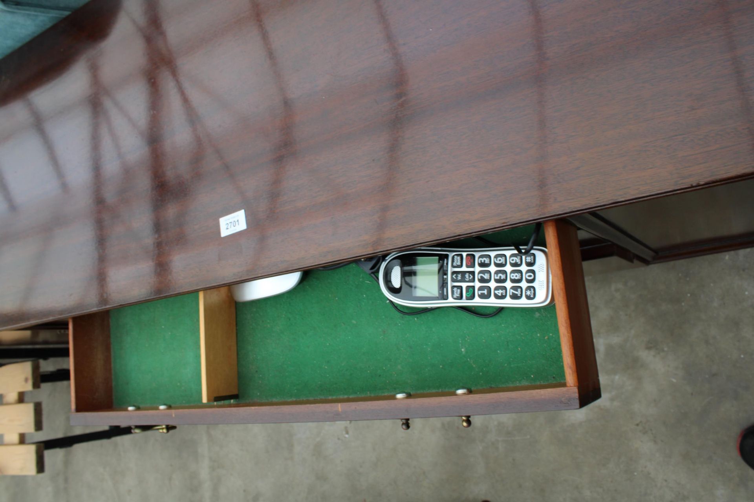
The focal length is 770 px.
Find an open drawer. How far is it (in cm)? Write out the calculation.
Location: (337, 356)
Edge pixels: (73, 375), (590, 341)
Span in the image = √((590 − 73)² + (375 − 341)²) = 518 px
True span ≈ 53.2 cm
Distance = focal length × true span ÷ span in the image = 770 × 53.2 ÷ 518 = 79.1 cm
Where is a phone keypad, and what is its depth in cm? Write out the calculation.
Location: (498, 275)
Edge pixels: (449, 276), (546, 278)
Span in the image = √((546 − 449)² + (278 − 276)²) = 97 px
True span ≈ 8.8 cm
Distance = focal length × true span ÷ span in the image = 770 × 8.8 ÷ 97 = 69.9 cm
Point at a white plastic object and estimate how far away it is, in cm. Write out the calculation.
Location: (265, 287)
Edge pixels: (231, 293), (303, 275)
Span in the image = √((303 − 231)² + (293 − 275)²) = 74 px
True span ≈ 8.2 cm
Distance = focal length × true span ÷ span in the image = 770 × 8.2 ÷ 74 = 85.3 cm
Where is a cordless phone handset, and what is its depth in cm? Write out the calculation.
Location: (467, 277)
Edge pixels: (378, 277), (550, 279)
Span in the image = √((550 − 378)² + (279 − 277)²) = 172 px
True span ≈ 15.9 cm
Distance = focal length × true span ÷ span in the image = 770 × 15.9 ÷ 172 = 71.2 cm
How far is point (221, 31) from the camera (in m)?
0.77
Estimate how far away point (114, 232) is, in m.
0.82
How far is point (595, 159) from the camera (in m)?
0.54
